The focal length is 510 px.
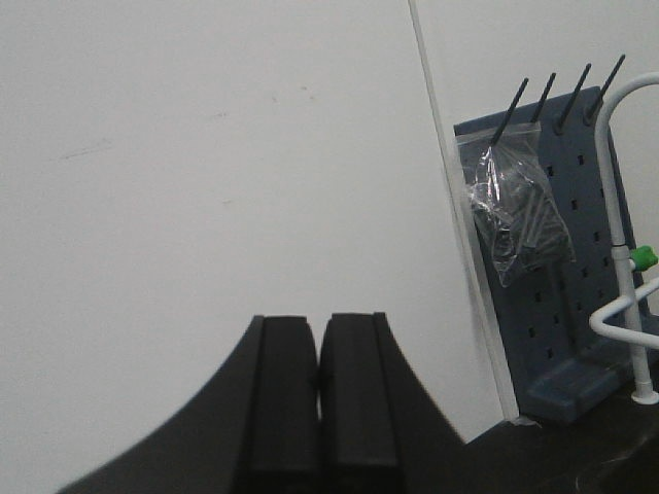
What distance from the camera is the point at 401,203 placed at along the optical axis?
0.857 m

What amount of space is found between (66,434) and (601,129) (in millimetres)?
895

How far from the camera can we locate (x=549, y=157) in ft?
3.243

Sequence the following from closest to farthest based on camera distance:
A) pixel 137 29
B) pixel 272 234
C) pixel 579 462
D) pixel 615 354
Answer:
pixel 137 29 → pixel 272 234 → pixel 579 462 → pixel 615 354

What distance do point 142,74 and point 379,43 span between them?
0.386 meters

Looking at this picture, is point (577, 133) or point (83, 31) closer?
point (83, 31)

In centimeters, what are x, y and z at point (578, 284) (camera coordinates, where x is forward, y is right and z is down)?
(102.6, 51.5, 12.0)

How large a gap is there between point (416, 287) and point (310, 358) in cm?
79.1

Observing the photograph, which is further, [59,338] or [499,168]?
[499,168]

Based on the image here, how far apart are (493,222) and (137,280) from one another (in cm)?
57.1

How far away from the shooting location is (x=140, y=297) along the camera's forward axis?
2.144 ft

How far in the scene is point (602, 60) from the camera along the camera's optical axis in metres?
1.101

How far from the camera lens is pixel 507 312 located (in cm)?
93.1

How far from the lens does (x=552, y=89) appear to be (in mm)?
1024

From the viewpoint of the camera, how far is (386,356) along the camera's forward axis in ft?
0.331

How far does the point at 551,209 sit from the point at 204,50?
2.096 feet

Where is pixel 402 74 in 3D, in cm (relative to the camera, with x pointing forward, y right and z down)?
(86.1, 13.9, -25.2)

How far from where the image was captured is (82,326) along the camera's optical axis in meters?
0.621

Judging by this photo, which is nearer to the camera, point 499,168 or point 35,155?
point 35,155

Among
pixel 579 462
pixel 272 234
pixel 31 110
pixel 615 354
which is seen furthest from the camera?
pixel 615 354

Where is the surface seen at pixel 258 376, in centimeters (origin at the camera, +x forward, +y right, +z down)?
(9.4, -1.1, 2.8)

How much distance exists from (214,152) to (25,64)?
24.0cm

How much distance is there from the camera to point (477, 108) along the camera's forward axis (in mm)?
932
